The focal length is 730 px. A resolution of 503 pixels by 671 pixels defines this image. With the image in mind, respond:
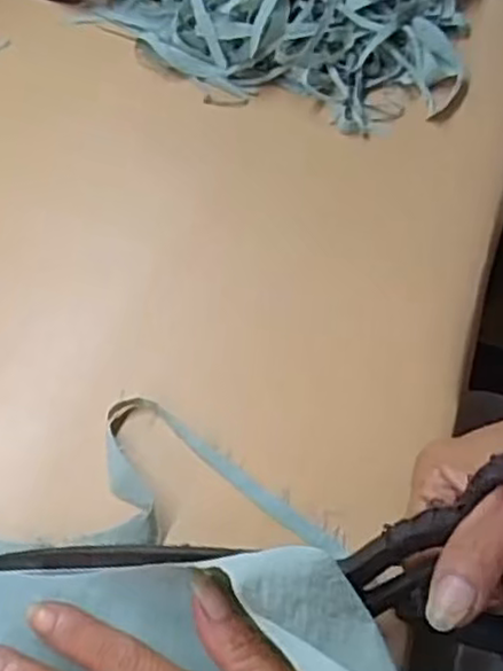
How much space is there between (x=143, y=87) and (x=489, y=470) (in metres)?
0.361

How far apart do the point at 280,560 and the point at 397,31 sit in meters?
0.402

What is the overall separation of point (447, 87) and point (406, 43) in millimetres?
46

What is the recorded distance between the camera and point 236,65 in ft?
1.626

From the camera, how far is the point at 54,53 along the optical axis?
50.9 cm

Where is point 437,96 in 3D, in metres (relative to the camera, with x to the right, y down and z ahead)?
(0.129, -0.168, 0.500)

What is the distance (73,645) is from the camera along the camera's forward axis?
0.273m

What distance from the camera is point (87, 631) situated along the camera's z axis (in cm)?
27.5

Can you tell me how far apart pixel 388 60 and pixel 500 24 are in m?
0.192

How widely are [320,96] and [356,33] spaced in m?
0.065

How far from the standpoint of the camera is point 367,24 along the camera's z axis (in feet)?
1.664

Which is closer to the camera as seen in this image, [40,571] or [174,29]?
[40,571]

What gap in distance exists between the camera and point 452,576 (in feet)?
0.842

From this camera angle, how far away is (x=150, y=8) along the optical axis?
53.9 cm

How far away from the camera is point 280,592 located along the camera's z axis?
23.7 cm

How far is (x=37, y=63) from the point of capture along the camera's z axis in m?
0.501

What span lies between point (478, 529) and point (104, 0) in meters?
0.469

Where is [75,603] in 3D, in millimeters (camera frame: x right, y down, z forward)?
(-67, 98, 287)

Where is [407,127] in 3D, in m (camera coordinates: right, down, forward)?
(0.106, -0.143, 0.490)
